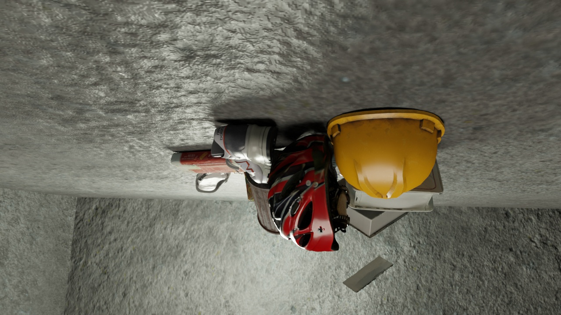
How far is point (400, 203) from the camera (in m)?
0.87
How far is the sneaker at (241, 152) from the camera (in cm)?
81.0
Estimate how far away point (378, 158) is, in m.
0.66
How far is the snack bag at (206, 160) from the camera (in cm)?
104.3
